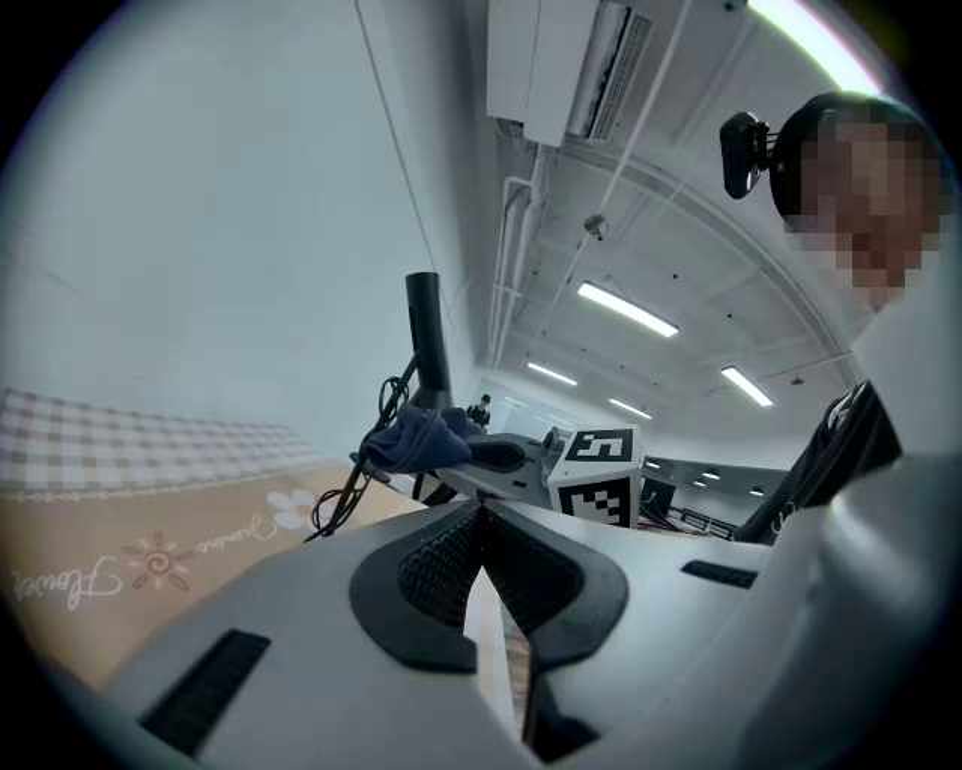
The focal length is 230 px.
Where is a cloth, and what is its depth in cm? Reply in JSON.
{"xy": [426, 439], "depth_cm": 20.6}
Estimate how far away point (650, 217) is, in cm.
164.6
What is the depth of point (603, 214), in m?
1.906
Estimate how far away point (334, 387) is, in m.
1.177
